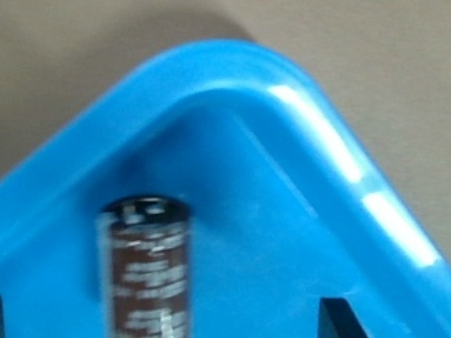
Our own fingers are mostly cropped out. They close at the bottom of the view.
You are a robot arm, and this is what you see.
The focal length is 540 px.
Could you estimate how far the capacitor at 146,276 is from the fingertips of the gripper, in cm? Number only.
2
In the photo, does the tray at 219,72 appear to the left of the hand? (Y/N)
N
